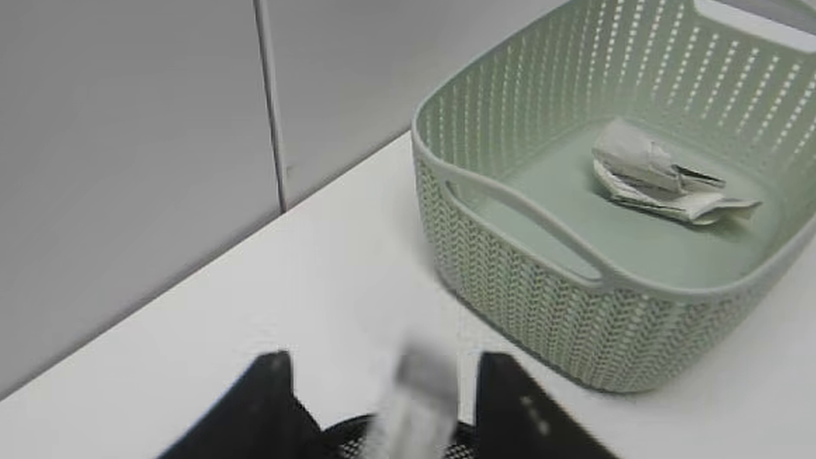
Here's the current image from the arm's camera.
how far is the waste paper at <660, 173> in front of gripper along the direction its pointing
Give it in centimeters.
23.8 cm along the approach axis.

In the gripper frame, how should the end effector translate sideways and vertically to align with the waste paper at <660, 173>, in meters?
Go 0.145 m right and 0.030 m down.

